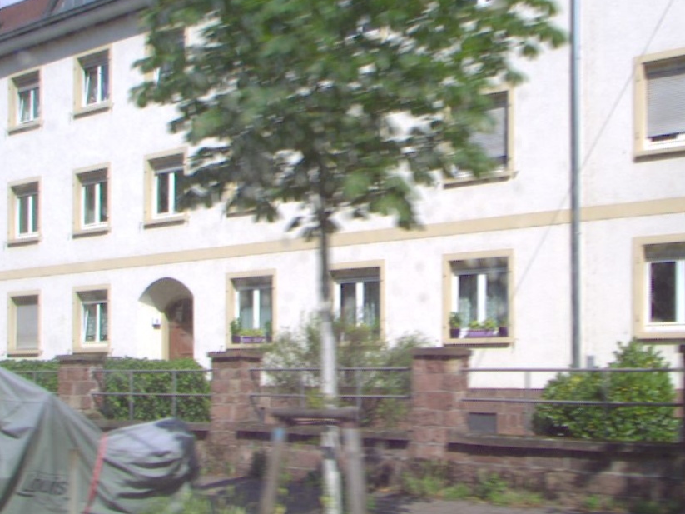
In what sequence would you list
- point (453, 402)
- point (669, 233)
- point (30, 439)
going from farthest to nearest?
1. point (669, 233)
2. point (453, 402)
3. point (30, 439)

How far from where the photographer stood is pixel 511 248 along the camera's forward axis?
15189mm

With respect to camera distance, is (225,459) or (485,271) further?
(485,271)

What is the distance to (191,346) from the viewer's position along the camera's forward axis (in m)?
20.3

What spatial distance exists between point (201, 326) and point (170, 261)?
1.84m

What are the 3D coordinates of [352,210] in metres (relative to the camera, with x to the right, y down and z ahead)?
(0.06, -0.27, 5.11)

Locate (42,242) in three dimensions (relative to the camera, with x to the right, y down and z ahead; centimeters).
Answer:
(-812, -35, 2257)

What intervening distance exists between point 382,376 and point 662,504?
4037 mm

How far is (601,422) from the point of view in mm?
11759

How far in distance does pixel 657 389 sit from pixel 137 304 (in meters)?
12.8

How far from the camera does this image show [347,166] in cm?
555

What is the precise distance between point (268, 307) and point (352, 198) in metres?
14.2

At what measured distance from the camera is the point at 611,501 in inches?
307

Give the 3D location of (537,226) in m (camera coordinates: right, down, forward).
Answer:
(3.54, -0.52, 14.97)

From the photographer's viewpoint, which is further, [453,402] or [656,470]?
[453,402]

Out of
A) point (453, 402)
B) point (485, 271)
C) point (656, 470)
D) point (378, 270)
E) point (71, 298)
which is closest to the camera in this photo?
point (656, 470)

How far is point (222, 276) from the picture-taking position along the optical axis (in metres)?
18.9

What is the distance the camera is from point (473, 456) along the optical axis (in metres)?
8.76

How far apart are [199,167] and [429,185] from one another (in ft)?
5.49

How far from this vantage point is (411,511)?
25.9 feet

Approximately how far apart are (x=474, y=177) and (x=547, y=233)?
9821 millimetres

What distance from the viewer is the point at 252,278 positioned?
18461 mm
